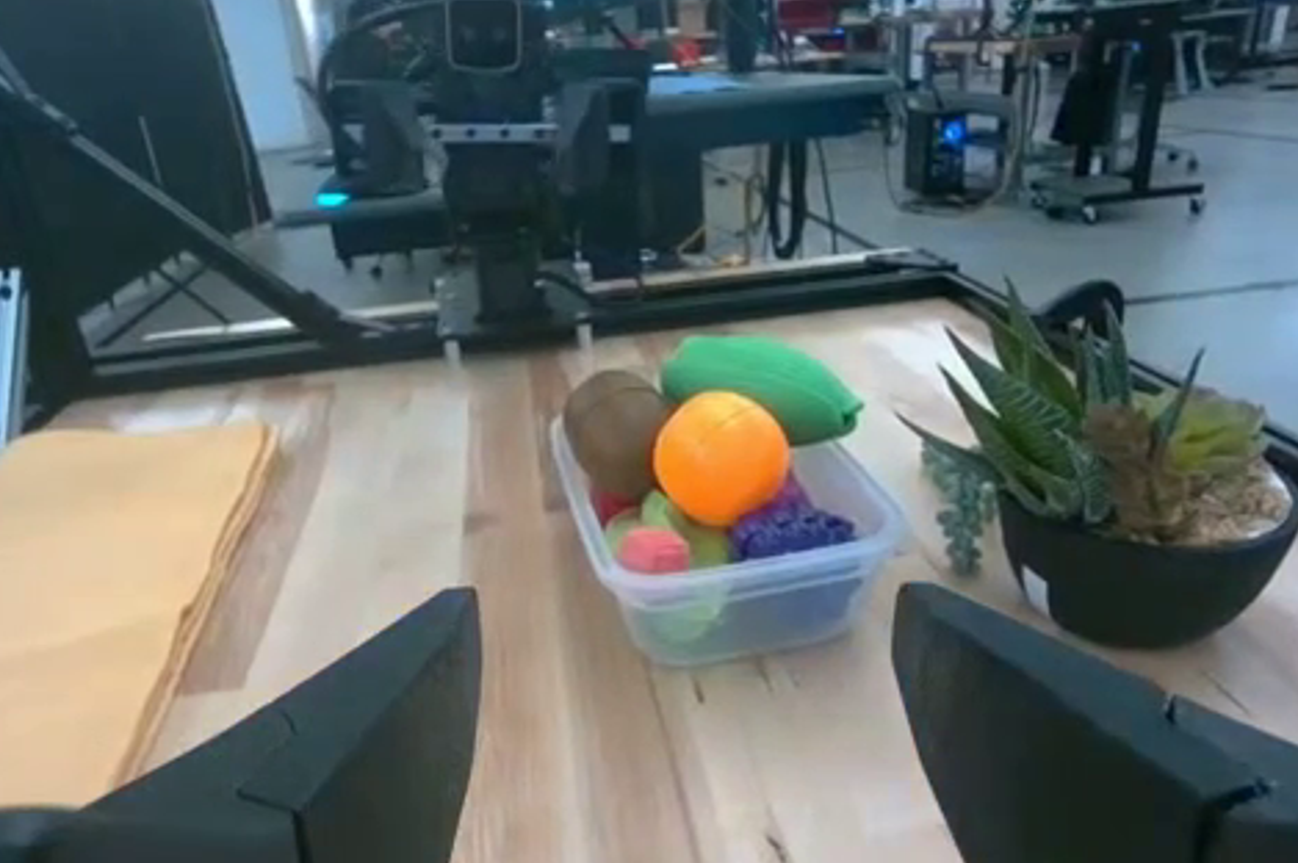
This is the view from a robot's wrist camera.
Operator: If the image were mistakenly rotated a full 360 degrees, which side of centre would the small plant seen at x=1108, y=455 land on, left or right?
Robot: right
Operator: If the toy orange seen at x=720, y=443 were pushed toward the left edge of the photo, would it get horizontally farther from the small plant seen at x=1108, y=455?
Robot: yes
